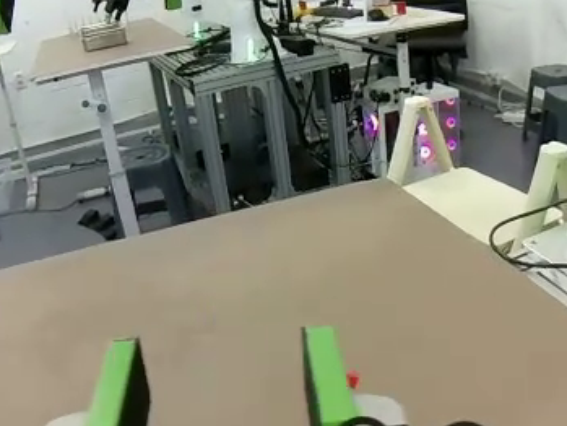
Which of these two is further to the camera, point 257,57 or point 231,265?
point 257,57

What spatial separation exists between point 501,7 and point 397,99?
145.0cm

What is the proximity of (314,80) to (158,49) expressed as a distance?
0.653m

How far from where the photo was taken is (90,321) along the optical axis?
0.532m

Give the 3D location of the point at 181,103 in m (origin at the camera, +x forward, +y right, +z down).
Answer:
(2.633, -0.463, -0.503)

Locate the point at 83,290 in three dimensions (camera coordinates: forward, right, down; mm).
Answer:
(583, -206, 81)

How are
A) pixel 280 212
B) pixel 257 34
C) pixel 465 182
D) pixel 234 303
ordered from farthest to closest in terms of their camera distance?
1. pixel 257 34
2. pixel 465 182
3. pixel 280 212
4. pixel 234 303

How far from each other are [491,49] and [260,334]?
362.0cm

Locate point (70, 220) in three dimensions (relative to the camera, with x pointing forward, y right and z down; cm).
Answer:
(294.2, -110.9, 4.0)

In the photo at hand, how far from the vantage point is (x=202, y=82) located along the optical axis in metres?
2.066

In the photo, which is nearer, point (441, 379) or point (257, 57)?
point (441, 379)

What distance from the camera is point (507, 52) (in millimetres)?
3505

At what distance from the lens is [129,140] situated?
356.1cm

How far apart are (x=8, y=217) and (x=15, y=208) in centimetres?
9.2

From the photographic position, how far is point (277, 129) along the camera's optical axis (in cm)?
231.7

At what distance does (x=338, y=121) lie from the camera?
247.9cm

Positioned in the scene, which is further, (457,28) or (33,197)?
(33,197)

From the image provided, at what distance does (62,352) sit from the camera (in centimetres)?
49.3

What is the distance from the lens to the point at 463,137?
3.379 meters

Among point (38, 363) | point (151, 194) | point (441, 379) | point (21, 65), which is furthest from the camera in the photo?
point (21, 65)

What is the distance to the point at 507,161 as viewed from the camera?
9.834ft

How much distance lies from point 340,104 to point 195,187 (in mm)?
716

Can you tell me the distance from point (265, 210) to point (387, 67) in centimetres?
232.2
